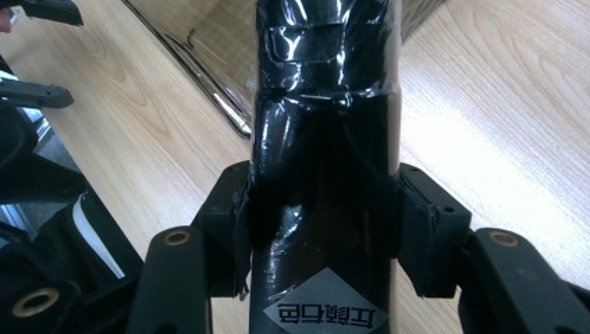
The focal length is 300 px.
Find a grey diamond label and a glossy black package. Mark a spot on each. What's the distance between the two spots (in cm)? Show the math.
Grey diamond label: at (324, 309), depth: about 7.7 cm
Glossy black package: at (322, 184), depth: about 7.4 cm
Offset across the image: about 3.2 cm
Depth offset = 7.7 - 7.4 = 0.3 cm
Straight-line distance = sqrt(offset across the image^2 + depth offset^2) = sqrt(3.2^2 + 0.3^2) = 3.2 cm
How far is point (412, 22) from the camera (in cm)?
22.3
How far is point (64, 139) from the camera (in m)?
0.32
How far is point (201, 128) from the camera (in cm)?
27.0
